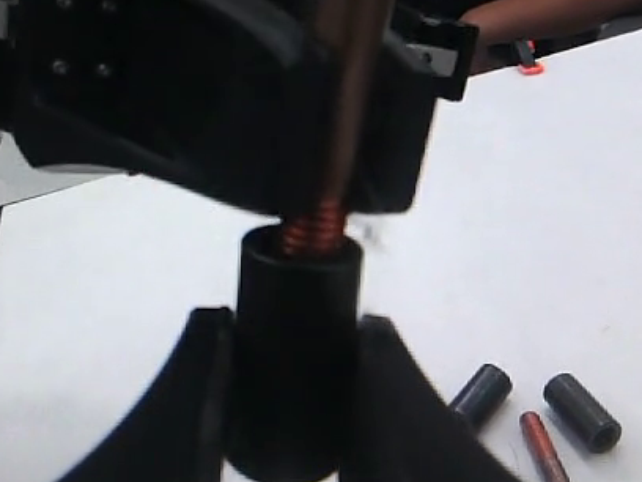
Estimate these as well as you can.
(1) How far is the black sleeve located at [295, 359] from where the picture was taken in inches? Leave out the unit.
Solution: 4.2
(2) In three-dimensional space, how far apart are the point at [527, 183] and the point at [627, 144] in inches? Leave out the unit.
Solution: 3.1
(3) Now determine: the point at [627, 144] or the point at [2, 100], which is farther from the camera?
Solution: point at [627, 144]
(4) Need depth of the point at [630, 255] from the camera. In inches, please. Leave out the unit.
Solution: 17.8
